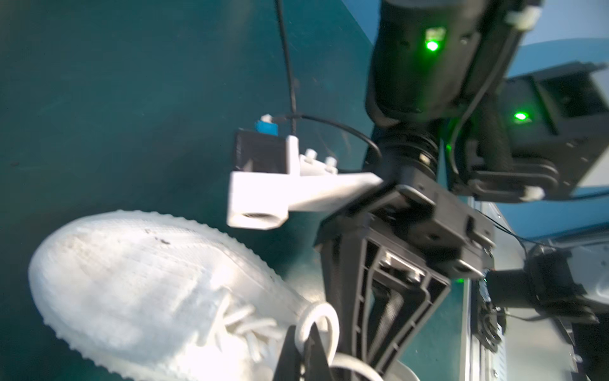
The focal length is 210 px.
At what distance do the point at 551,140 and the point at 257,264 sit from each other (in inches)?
8.23

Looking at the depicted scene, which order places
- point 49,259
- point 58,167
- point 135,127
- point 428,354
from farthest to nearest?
point 428,354
point 135,127
point 58,167
point 49,259

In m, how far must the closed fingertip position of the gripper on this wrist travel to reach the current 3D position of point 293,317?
0.075

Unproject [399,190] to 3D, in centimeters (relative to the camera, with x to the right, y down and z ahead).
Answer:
(4.9, -0.8, 10.5)

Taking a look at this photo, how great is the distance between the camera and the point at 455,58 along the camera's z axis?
10.8cm

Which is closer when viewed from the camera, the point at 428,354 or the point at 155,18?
the point at 155,18

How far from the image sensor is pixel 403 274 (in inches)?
4.75

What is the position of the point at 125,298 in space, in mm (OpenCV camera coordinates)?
(-96, 46, 116)

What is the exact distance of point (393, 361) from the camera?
4.47 inches

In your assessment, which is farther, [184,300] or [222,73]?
[222,73]

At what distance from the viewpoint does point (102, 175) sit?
0.490 ft

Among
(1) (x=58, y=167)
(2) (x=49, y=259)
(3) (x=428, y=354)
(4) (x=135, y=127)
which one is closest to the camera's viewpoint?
(2) (x=49, y=259)

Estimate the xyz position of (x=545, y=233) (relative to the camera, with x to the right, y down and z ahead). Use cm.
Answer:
(69.4, 6.7, 60.1)

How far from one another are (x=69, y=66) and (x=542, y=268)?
0.617 metres

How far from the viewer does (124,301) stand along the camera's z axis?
0.116m

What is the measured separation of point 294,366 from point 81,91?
22.2 cm

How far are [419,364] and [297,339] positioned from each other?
27.8 cm

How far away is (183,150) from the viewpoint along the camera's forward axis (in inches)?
7.26

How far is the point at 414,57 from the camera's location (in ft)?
0.365

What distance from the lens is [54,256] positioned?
0.103 metres

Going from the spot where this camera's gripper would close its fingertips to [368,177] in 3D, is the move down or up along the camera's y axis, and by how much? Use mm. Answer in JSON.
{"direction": "up", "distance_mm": 67}

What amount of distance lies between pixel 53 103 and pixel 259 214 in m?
0.166

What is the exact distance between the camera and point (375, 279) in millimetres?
128

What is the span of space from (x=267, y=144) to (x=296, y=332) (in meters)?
0.088

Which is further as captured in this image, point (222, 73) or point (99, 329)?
point (222, 73)

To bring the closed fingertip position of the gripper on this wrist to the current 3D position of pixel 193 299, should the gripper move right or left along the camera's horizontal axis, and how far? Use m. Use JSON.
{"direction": "left", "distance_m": 0.067}

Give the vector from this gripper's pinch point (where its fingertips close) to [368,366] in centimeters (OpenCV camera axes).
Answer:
(3.5, 2.3, 1.3)
